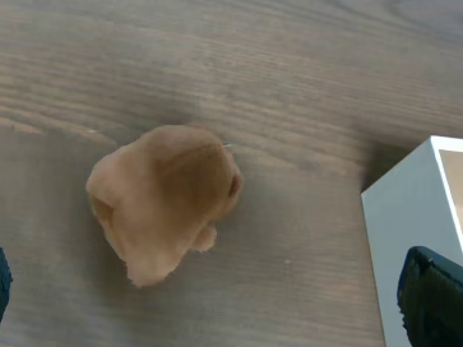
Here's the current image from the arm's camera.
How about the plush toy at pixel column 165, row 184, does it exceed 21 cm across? No
